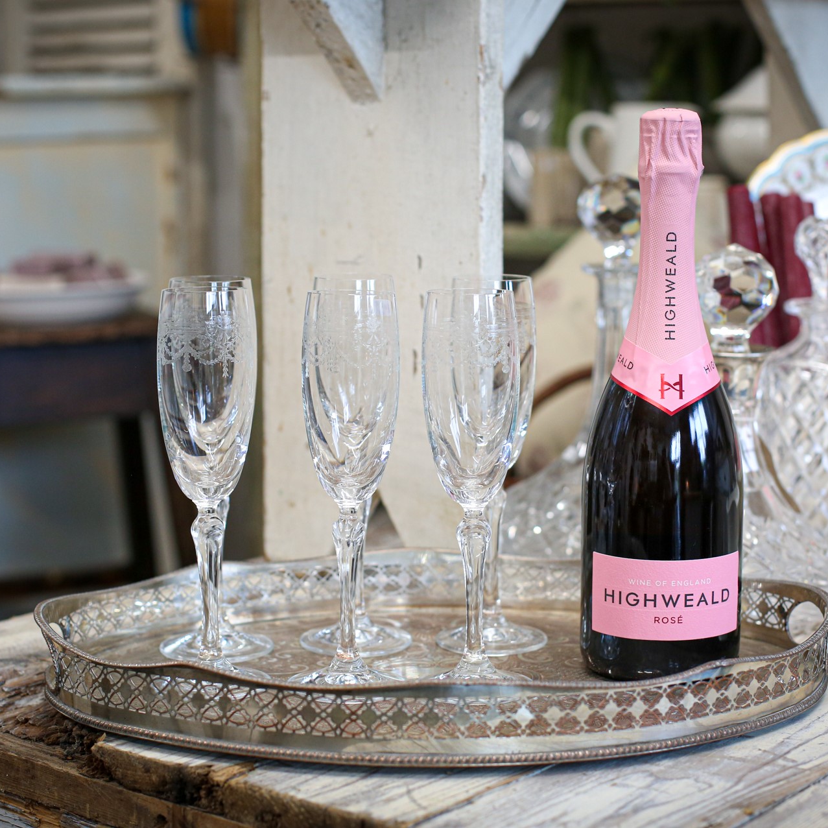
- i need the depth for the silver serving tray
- 40.7 in.
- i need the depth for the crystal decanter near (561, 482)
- 56.9 in.
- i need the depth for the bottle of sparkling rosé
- 44.0 in.
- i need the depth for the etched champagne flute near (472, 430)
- 42.5 in.
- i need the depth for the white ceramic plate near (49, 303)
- 94.2 in.
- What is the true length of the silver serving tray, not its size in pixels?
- 16.5 in.
